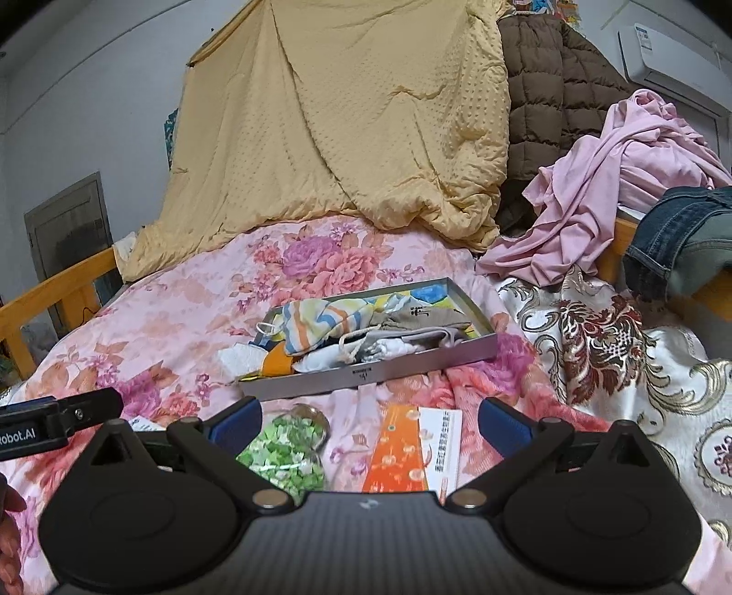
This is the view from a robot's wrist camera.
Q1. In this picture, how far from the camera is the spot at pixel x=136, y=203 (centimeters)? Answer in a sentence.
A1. The z-distance from the camera to the spot at pixel x=136, y=203 is 126.6 cm.

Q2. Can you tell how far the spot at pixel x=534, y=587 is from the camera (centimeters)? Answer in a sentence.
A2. The spot at pixel x=534, y=587 appears at a camera distance of 3.2 cm.

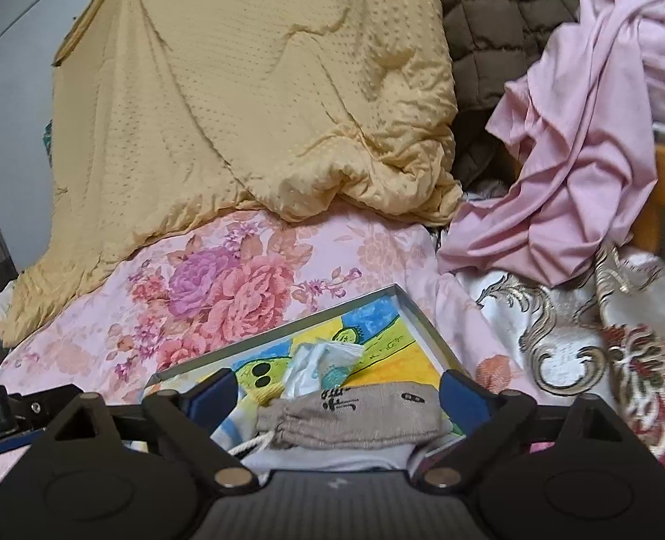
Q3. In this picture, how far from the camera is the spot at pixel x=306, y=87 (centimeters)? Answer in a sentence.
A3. The z-distance from the camera to the spot at pixel x=306, y=87 is 72.0 cm.

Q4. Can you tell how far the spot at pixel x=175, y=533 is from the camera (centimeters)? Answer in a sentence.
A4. The spot at pixel x=175, y=533 appears at a camera distance of 3.7 cm.

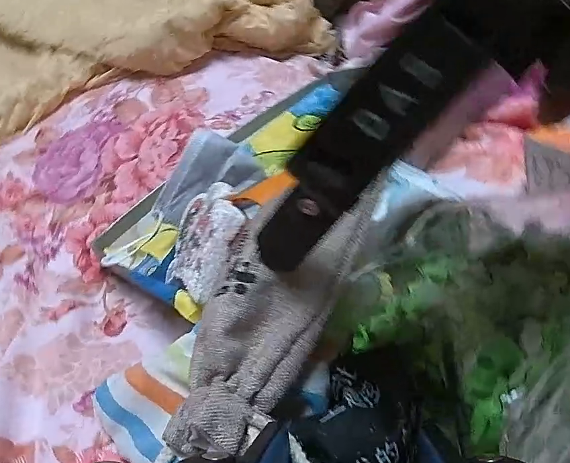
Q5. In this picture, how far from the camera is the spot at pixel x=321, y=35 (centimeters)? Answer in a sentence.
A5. The z-distance from the camera to the spot at pixel x=321, y=35 is 77.5 cm.

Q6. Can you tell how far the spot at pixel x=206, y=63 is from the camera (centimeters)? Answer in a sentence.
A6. The spot at pixel x=206, y=63 appears at a camera distance of 70.2 cm.

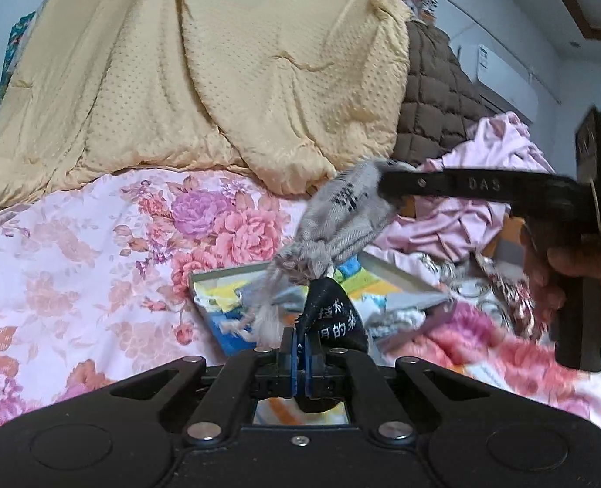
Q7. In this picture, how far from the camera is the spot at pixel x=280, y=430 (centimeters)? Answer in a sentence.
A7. The z-distance from the camera to the spot at pixel x=280, y=430 is 6.0 cm.

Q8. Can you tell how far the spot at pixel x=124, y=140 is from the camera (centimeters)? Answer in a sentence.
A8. The spot at pixel x=124, y=140 appears at a camera distance of 62.1 cm.

